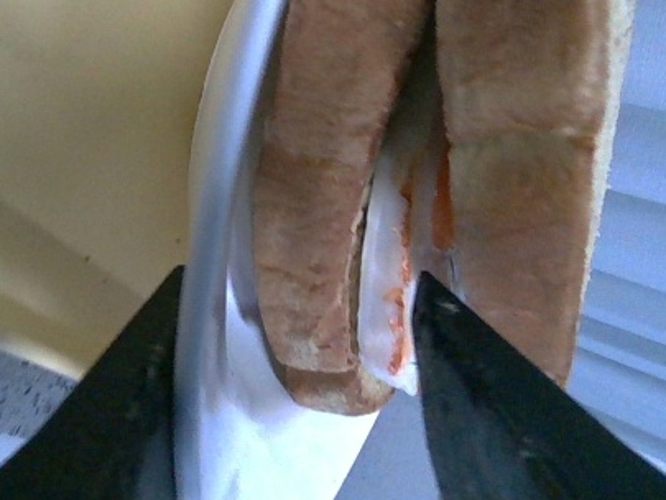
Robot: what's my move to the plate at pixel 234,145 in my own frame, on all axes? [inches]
The displacement from the fingertips to the plate at pixel 234,145 in the end-effector frame is 0.4 inches to the left, 1.3 inches up and 0.4 inches back.
